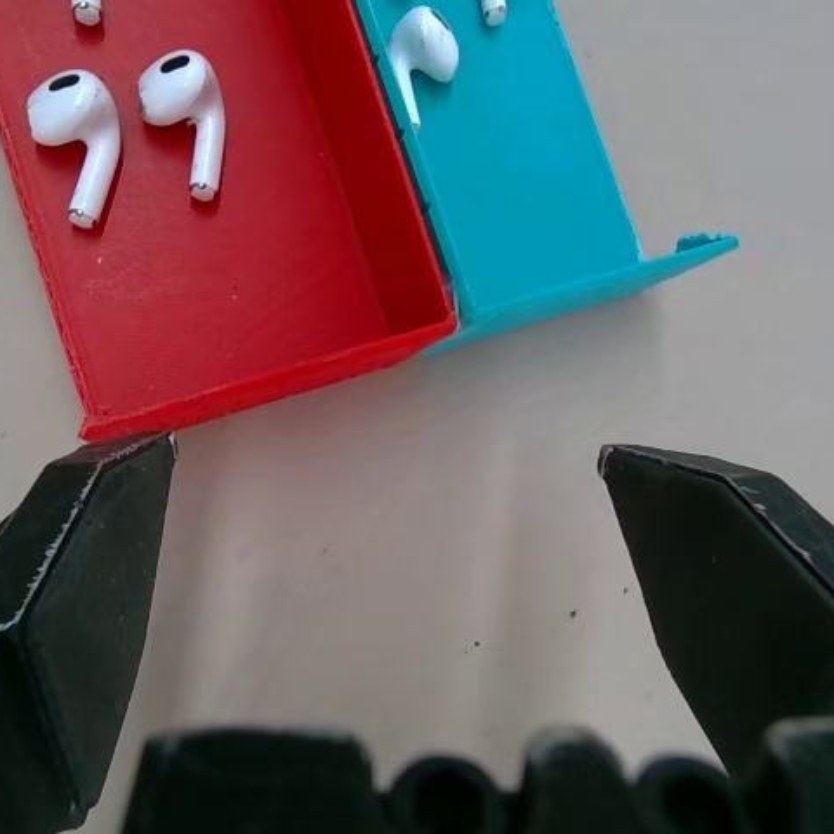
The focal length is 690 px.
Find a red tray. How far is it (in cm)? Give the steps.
Position in the image: (198, 311)
Endpoints: (28, 226), (391, 123)
Size in the image = √((391 - 28)² + (226 - 123)²) = 377 px
True size ≈ 7.6 cm
Depth = focal length · true size / size in the image = 690 · 7.6 / 377 = 13.9 cm
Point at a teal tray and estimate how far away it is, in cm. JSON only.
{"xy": [527, 212], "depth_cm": 16.5}
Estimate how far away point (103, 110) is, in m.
0.137
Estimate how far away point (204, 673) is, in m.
0.135
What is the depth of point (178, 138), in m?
0.149
